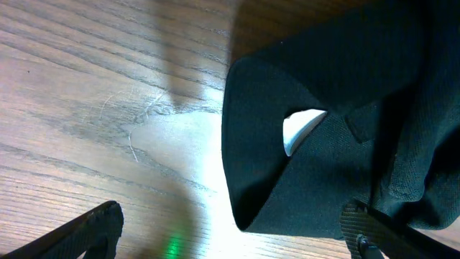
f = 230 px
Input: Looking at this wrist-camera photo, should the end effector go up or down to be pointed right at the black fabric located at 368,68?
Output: For the jaws to point directly at the black fabric located at 368,68, the camera frame direction is up.
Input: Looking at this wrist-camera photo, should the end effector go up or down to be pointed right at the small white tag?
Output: For the jaws to point directly at the small white tag, the camera frame direction is up.
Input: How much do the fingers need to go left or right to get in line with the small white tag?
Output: Centering the tool tip on the small white tag calls for a sideways translation of 4.2 cm to the right.
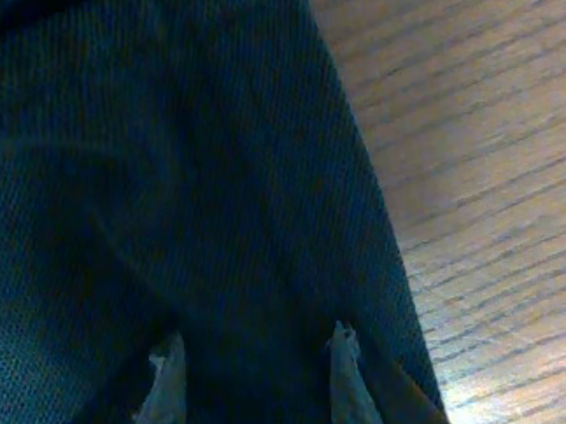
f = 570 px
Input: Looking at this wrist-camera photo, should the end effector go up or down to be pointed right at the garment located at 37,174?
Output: For the jaws to point directly at the garment, the camera frame direction is up.
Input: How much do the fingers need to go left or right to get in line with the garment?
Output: Centering the tool tip on the garment calls for a sideways translation of 3.5 cm to the left.
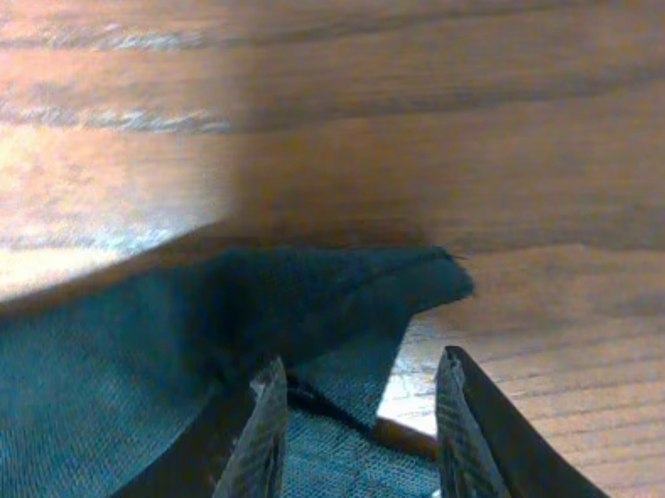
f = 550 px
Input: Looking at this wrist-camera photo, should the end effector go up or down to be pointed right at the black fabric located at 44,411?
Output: For the jaws to point directly at the black fabric located at 44,411, the camera frame direction is down.
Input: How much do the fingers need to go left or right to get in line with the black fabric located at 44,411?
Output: Centering the tool tip on the black fabric located at 44,411 calls for a sideways translation of 6.4 cm to the left.
